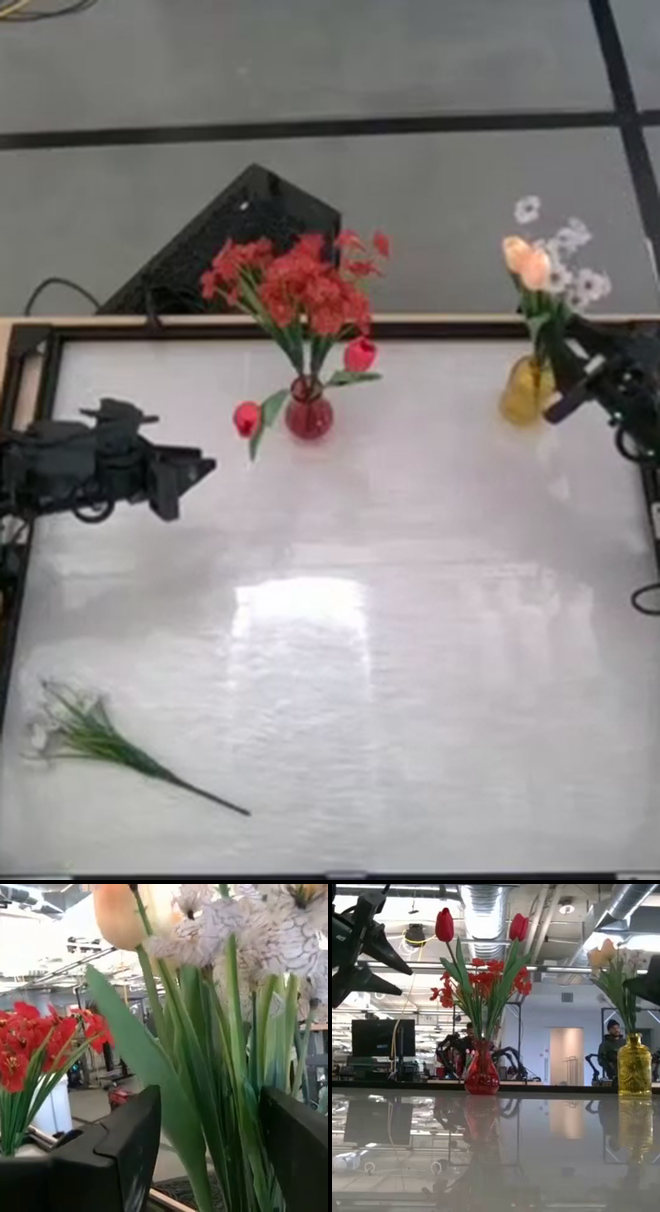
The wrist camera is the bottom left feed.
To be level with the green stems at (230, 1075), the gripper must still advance 0.2in.
